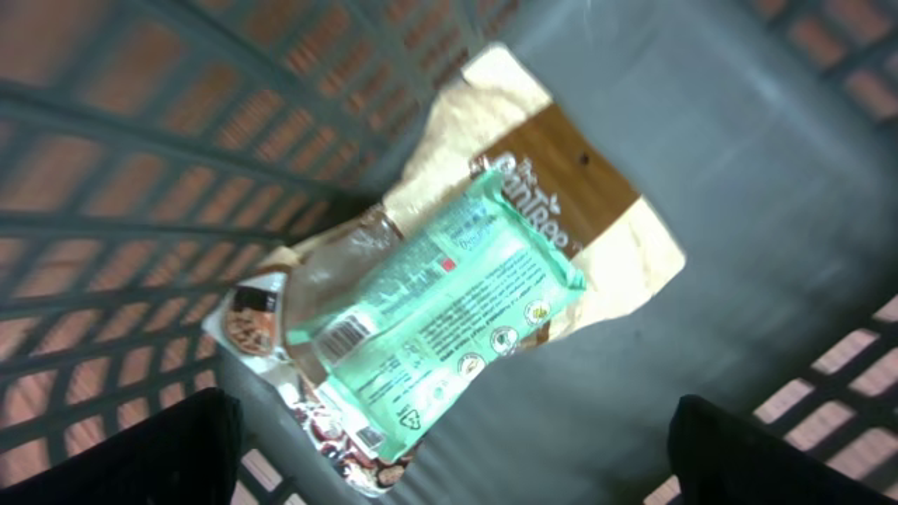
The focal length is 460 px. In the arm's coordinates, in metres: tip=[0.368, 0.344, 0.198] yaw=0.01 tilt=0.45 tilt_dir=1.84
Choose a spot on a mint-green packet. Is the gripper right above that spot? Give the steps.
Mint-green packet: at (437, 316)
Where the gripper would land: (479, 323)
Error right in the image ≈ -0.019 m
Error up in the image ≈ 0.002 m
Image right, in the arm's axes = (cos(yaw), sin(yaw)) = (cos(0.01), sin(0.01)) = (1.000, 0.010)
Image up, in the arm's axes = (-sin(yaw), cos(yaw)) = (-0.010, 1.000)
Move = error right × image right + error up × image up = -0.019 × (1.000, 0.010) + 0.002 × (-0.010, 1.000) = (-0.019, 0.002) m
Target = tip + move = (0.368, 0.344) + (-0.019, 0.002) = (0.349, 0.346) m
Length of the move = √((-0.019)² + 0.002²) = 0.019 m
Lined up (within 0.02 m)? 0.019 < 0.02, so yes
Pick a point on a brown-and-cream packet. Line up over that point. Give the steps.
Brown-and-cream packet: at (590, 197)
Where the gripper would land: (479, 323)
Error right in the image ≈ 0.053 m
Error up in the image ≈ 0.059 m
Image right, in the arm's axes = (cos(yaw), sin(yaw)) = (cos(0.01), sin(0.01)) = (1.000, 0.010)
Image up, in the arm's axes = (-sin(yaw), cos(yaw)) = (-0.010, 1.000)
Move = error right × image right + error up × image up = 0.053 × (1.000, 0.010) + 0.059 × (-0.010, 1.000) = (0.052, 0.060) m
Target = tip + move = (0.368, 0.344) + (0.052, 0.060) = (0.420, 0.404) m
Length of the move = √(0.052² + 0.060²) = 0.079 m
Already lined up (within 0.02 m)? 0.079 ≥ 0.02, so no
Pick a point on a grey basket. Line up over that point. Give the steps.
Grey basket: at (759, 183)
Where the gripper would land: (479, 323)
Error right in the image ≈ 0.144 m
Error up in the image ≈ 0.069 m
Image right, in the arm's axes = (cos(yaw), sin(yaw)) = (cos(0.01), sin(0.01)) = (1.000, 0.010)
Image up, in the arm's axes = (-sin(yaw), cos(yaw)) = (-0.010, 1.000)
Move = error right × image right + error up × image up = 0.144 × (1.000, 0.010) + 0.069 × (-0.010, 1.000) = (0.143, 0.070) m
Target = tip + move = (0.368, 0.344) + (0.143, 0.070) = (0.511, 0.414) m
Length of the move = √(0.143² + 0.070²) = 0.159 m
Already lined up (within 0.02 m)? 0.159 ≥ 0.02, so no
